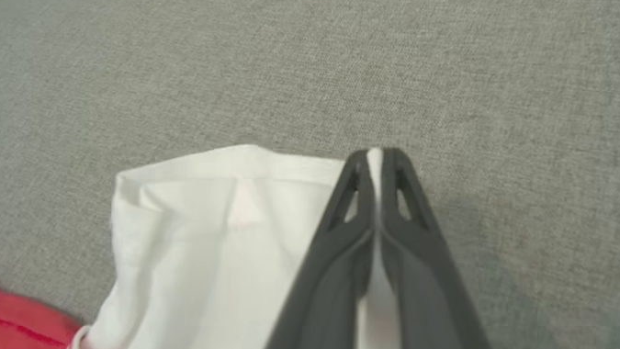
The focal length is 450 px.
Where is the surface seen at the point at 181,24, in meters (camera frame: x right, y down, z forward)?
(-0.065, -0.077, 0.231)

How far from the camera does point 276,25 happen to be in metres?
0.198

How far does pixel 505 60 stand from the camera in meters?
0.144

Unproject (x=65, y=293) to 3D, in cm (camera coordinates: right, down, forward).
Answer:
(-9.3, 4.5, 18.8)

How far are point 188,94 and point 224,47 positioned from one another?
2.7 cm

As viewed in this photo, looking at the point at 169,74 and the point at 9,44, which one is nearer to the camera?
the point at 169,74

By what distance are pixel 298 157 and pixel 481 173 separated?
5.8 centimetres

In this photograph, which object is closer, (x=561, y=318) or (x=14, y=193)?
(x=561, y=318)

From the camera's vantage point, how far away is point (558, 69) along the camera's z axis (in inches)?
5.30

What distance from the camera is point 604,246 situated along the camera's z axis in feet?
0.362

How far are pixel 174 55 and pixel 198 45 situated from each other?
0.047 feet

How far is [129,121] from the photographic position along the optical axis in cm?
21.6

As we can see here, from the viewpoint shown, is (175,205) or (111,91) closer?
(175,205)

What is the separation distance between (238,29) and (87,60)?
0.101m

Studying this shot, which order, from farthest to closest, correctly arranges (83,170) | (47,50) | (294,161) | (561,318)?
(47,50)
(83,170)
(294,161)
(561,318)

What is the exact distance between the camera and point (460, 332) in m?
0.066

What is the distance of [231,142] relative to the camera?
0.587 ft

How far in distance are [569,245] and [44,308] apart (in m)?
0.180

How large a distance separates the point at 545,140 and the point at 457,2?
68mm

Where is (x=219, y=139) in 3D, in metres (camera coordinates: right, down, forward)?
(-0.035, -0.014, 0.183)

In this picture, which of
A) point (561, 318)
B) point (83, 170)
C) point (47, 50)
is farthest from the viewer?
point (47, 50)

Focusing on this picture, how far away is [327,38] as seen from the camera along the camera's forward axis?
0.592 feet

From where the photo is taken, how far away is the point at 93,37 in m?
0.265
